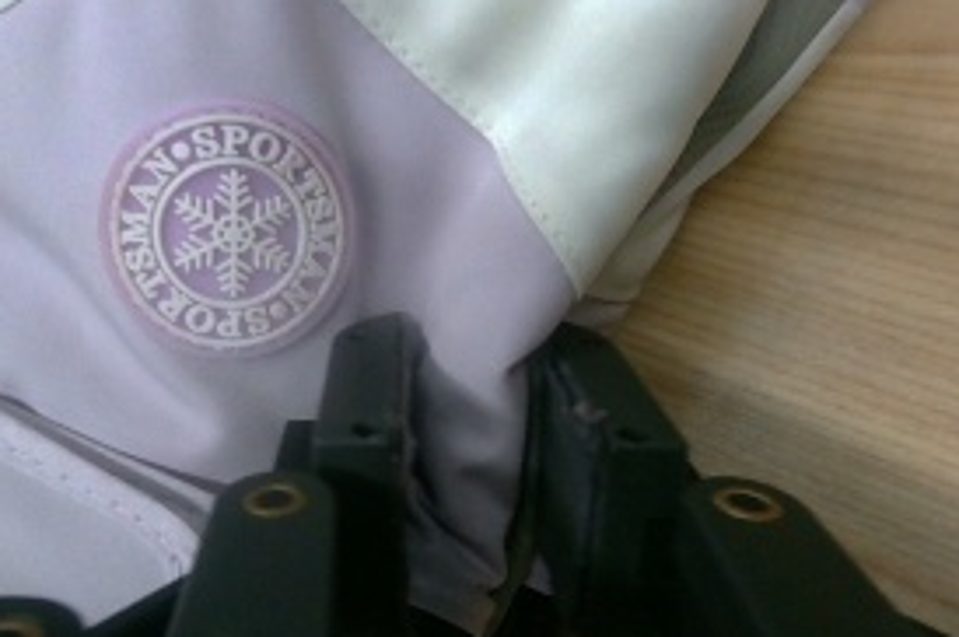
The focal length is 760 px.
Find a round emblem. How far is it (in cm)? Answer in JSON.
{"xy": [225, 215], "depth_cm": 9.1}
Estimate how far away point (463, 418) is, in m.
0.093
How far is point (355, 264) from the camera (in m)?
0.095
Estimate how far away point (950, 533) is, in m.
0.098
